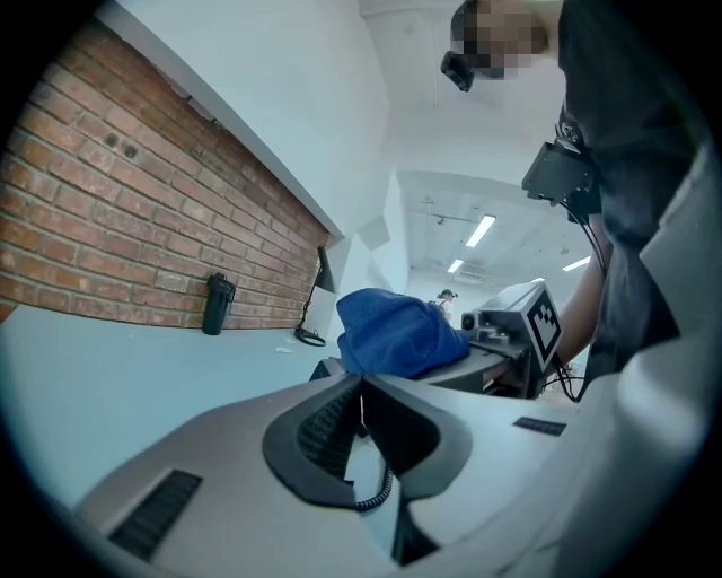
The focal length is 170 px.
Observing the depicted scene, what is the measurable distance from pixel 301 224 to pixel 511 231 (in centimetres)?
443.7

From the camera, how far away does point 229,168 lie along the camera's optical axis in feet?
1.474

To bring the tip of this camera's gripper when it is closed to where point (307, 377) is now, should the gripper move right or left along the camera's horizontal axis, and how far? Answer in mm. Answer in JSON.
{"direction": "left", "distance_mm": 163}

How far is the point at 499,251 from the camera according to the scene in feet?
12.838

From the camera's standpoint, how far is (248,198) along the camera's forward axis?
565mm

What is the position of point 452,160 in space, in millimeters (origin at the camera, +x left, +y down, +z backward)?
(-808, -1111, -1177)

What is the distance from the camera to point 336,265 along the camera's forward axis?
1135 millimetres

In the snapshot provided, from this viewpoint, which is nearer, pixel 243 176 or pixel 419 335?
pixel 419 335

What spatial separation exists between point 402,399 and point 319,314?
41.05 inches

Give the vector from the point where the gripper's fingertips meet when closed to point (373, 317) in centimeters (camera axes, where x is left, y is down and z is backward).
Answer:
(-0.3, -3.0, -2.4)

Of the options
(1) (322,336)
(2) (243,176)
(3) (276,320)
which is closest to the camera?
(2) (243,176)

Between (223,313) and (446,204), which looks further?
(446,204)

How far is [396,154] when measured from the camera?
131.1cm

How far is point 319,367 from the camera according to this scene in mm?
370

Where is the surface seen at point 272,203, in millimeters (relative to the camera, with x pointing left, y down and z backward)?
(398, -382, -677)

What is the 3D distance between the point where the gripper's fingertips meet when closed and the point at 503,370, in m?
0.115

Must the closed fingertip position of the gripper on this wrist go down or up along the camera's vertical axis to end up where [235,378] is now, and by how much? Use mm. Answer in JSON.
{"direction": "down", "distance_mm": 158}

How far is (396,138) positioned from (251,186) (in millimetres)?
1577

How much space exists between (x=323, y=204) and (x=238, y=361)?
78.7 cm

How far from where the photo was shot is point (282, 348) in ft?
2.033

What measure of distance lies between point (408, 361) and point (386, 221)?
4.083ft

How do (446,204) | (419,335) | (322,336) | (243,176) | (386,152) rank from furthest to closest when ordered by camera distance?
(446,204) → (386,152) → (322,336) → (243,176) → (419,335)

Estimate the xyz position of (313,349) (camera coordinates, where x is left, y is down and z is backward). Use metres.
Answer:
(0.213, 0.278, -0.729)

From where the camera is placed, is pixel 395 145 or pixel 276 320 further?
pixel 395 145

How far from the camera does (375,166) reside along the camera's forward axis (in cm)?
129.0

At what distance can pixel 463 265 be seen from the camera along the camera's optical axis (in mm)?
4987

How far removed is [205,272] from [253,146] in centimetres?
47.9
